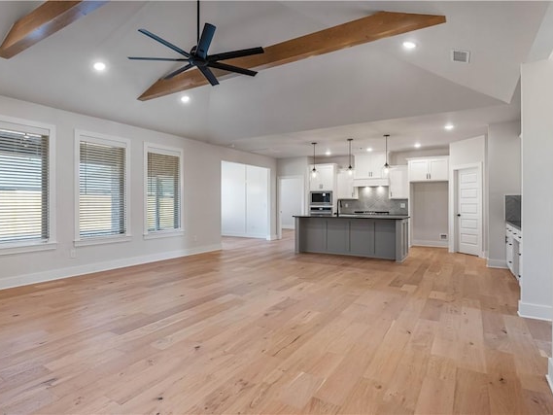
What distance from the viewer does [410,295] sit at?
164 inches

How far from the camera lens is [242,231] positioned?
37.3ft

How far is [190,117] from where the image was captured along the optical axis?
250 inches

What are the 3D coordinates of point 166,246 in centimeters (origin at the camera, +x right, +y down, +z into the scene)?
(-237, 84, 687)

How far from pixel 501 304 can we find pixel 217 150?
6.51 meters

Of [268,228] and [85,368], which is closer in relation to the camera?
[85,368]

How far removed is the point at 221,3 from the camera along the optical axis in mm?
3916

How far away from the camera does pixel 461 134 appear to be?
703 centimetres

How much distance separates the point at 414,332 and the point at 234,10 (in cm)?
414

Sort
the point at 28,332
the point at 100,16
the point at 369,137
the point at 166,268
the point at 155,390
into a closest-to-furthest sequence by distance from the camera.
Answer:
1. the point at 155,390
2. the point at 28,332
3. the point at 100,16
4. the point at 166,268
5. the point at 369,137

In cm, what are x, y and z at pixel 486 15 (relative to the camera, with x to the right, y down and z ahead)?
(184, -169, 289)

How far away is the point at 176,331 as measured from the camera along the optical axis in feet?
9.62

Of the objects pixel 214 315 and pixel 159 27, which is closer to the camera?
pixel 214 315

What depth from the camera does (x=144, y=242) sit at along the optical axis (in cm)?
640

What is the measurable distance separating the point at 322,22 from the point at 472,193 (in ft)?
18.1

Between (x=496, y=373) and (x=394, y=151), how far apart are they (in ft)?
24.9

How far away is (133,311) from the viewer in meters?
3.47

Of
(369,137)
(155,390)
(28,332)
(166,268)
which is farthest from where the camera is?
(369,137)

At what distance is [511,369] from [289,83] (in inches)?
180

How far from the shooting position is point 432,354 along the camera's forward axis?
2.56 meters

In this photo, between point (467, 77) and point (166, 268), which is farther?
point (166, 268)

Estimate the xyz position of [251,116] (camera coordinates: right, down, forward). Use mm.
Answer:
(-497, -1780, 6276)

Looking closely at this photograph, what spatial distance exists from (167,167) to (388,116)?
452 centimetres
